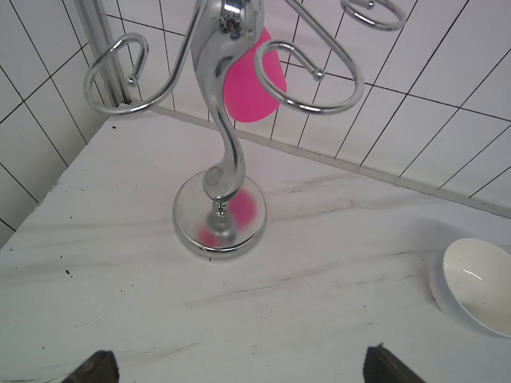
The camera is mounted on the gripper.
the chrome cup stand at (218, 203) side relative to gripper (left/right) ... left
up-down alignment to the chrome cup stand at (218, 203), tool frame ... down: 0.072 m
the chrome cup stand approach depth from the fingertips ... 0.278 m
